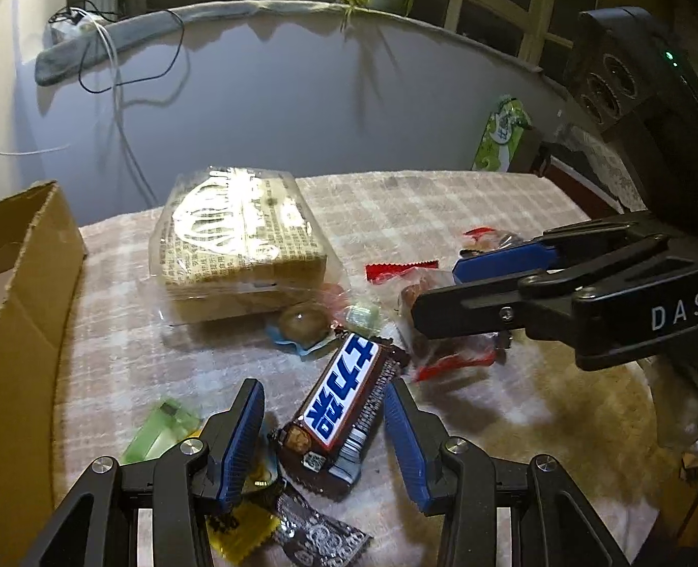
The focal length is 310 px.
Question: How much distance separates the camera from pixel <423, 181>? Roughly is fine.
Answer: 30 centimetres or so.

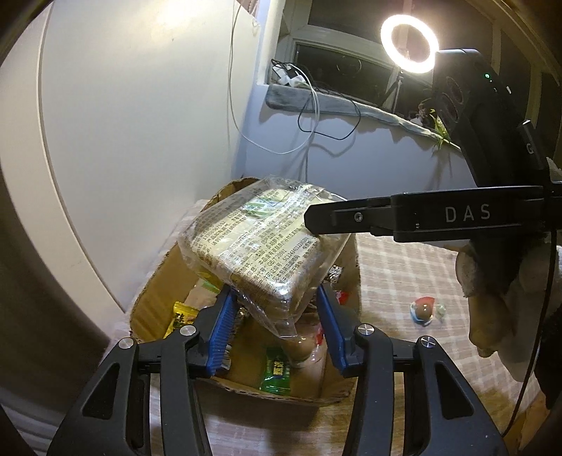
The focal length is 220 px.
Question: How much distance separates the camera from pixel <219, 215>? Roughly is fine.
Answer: 13 centimetres or so.

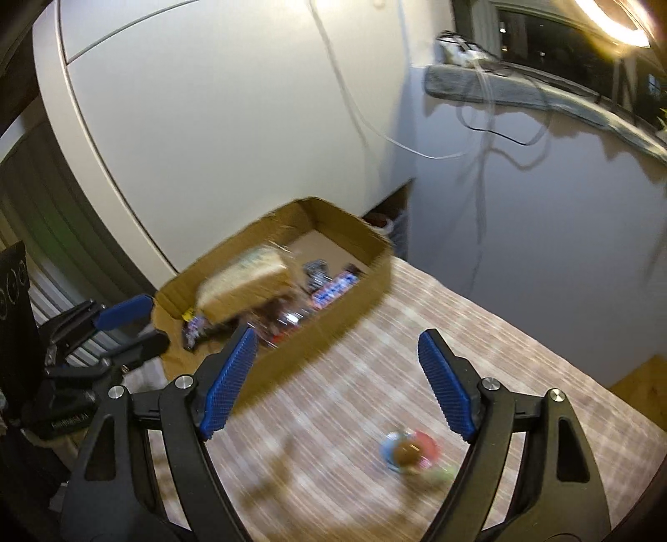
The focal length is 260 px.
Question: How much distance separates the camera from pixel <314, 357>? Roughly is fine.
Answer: 25 centimetres or so.

